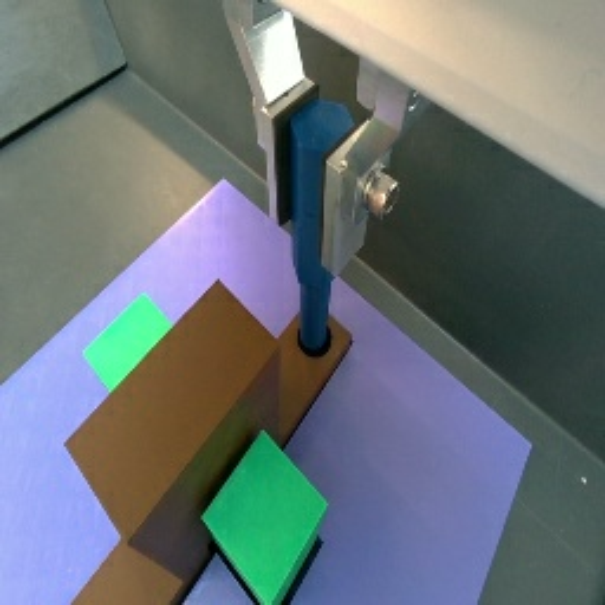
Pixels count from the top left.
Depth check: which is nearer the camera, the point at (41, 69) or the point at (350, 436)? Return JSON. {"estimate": "point at (350, 436)"}
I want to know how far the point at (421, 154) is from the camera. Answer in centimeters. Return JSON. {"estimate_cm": 24.9}
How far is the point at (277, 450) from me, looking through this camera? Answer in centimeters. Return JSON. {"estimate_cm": 13.1}
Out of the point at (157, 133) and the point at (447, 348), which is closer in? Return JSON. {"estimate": "point at (447, 348)"}
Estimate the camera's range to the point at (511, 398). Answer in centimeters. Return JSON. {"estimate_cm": 26.1}
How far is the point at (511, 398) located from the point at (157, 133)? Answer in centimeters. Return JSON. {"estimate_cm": 36.3}
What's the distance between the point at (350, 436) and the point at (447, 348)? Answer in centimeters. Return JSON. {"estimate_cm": 12.5}
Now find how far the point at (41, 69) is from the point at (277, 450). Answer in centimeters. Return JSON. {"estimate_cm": 41.1}
